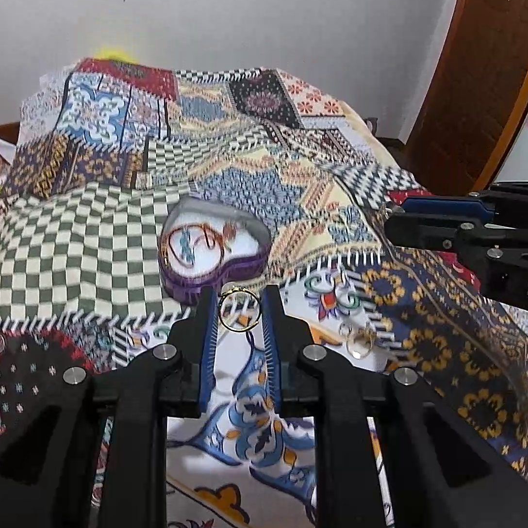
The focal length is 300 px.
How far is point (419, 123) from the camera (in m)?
1.865
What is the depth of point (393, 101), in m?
1.818
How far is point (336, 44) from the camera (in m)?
1.407
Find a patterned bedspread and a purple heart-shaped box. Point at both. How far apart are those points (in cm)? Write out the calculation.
Patterned bedspread: pixel (58, 285), depth ≈ 21.9 cm
Purple heart-shaped box: pixel (182, 288), depth ≈ 23.1 cm
Difference in the image plane ≈ 11.1 cm
Depth difference = 23.1 - 21.9 = 1.2 cm
Distance = √(difference in the image plane² + depth difference²) = √(11.1² + 1.2²) = 11.2 cm
